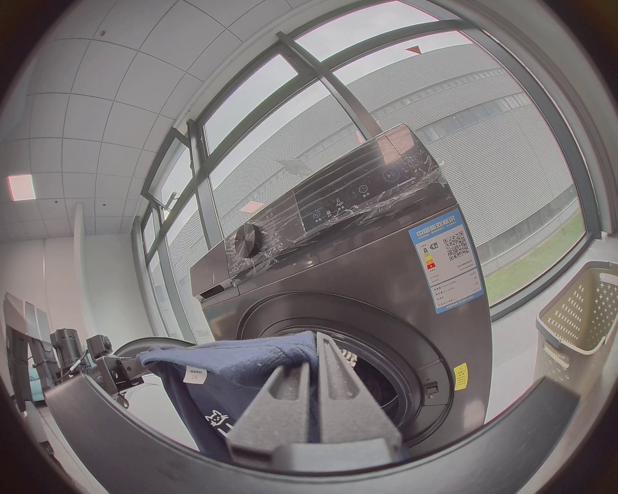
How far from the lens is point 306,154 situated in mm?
1092

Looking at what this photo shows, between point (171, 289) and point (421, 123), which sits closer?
point (421, 123)

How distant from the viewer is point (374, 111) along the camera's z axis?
0.826 meters

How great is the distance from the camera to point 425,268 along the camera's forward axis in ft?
0.559

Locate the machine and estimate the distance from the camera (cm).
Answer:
(361, 270), 20.5 cm

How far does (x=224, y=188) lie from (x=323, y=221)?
1.579m

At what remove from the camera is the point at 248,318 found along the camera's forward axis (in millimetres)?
319

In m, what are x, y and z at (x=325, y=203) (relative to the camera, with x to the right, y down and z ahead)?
(0.020, -0.056, 0.214)

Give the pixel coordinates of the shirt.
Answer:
[238, 373]

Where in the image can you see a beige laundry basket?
(579, 322)

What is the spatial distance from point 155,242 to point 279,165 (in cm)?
266.7

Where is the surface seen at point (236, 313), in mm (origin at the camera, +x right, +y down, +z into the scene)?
(-158, 144, 327)

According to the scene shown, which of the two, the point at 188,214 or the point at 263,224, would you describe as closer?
the point at 263,224

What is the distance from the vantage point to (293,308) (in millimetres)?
268

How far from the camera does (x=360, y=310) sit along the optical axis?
215 mm

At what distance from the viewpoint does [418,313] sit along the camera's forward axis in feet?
0.580

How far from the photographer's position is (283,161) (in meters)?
1.168

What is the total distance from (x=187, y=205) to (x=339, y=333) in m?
2.306

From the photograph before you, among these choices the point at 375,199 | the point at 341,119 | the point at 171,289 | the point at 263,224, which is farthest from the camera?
the point at 171,289

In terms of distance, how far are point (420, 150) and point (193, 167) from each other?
6.655ft
